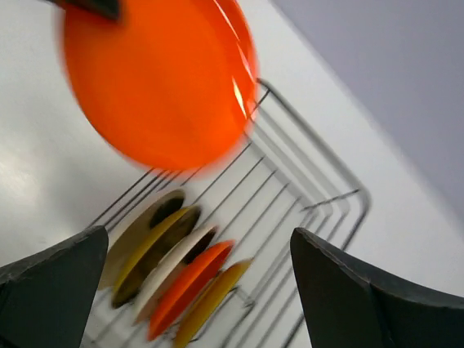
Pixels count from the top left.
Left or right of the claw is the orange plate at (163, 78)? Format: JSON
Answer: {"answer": "left"}
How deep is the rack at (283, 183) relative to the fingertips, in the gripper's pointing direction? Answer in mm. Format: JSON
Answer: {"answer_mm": 285}
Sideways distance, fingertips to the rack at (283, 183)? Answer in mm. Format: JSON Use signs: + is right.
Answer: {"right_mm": 128}
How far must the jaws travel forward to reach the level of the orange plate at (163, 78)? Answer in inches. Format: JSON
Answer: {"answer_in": 5.1}
